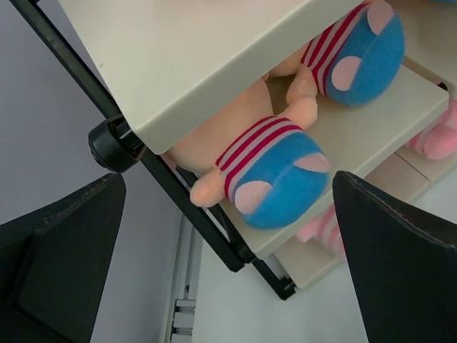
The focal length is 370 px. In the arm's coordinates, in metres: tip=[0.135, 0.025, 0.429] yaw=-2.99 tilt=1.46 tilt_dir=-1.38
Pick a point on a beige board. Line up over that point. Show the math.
Beige board: pixel (181, 21)
Where the gripper would land: (340, 315)
Offset right in the picture ≈ -0.018 m
Offset up in the picture ≈ 0.086 m
Picture right, in the arm's axes = (cos(yaw), sin(yaw)) = (cos(-2.99), sin(-2.99)) = (-0.989, -0.151)
Picture up, in the arm's axes = (-sin(yaw), cos(yaw)) = (0.151, -0.989)
Move = offset right · picture right + offset up · picture up = -0.018 · (-0.989, -0.151) + 0.086 · (0.151, -0.989) = (0.031, -0.082) m
Target = tip + move = (0.135, 0.025) + (0.031, -0.082) = (0.166, -0.057) m
Distance to move = √(0.031² + (-0.082)²) = 0.088 m
Lined up before the move (within 0.02 m)? 0.088 ≥ 0.02, so no
